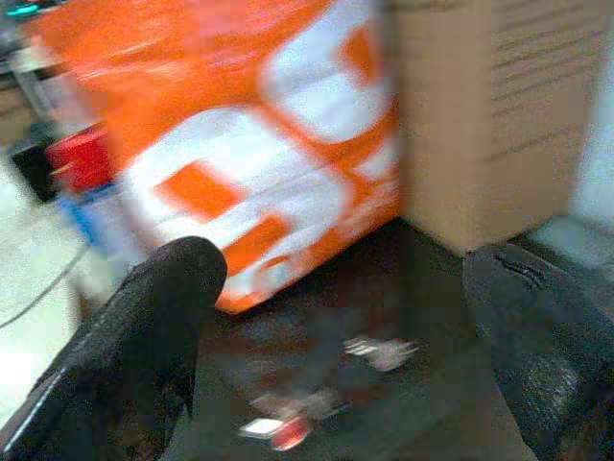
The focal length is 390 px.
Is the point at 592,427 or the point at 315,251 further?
the point at 315,251

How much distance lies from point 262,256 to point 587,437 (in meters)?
0.372

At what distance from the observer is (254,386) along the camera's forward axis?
1.229ft

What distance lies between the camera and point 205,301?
0.292ft

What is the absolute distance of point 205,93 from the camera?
33.1 cm

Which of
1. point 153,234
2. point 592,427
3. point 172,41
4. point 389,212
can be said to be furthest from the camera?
point 389,212

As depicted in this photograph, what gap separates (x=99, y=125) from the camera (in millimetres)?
355

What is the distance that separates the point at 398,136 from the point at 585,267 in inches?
10.00

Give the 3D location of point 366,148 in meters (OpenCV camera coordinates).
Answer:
(0.063, -0.094, 0.429)

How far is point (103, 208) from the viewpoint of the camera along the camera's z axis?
46.6cm

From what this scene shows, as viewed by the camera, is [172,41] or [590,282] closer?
[172,41]

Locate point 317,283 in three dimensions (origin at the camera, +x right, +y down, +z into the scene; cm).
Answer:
(1.0, 6.1, 47.0)

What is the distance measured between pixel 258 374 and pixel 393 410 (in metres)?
0.134

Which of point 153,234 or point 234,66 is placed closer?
point 234,66

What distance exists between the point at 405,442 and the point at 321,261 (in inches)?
8.61

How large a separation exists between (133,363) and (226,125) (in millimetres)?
313

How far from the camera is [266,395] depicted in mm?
364

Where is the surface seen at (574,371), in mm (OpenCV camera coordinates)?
(44, 23, 63)

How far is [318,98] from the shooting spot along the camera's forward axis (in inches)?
14.57

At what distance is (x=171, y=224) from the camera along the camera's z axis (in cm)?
38.7

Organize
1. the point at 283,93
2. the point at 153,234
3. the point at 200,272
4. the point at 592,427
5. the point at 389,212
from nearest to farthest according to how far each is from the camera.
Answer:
the point at 592,427
the point at 200,272
the point at 283,93
the point at 153,234
the point at 389,212

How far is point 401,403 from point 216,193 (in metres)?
0.254

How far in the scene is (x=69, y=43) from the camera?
0.315 m
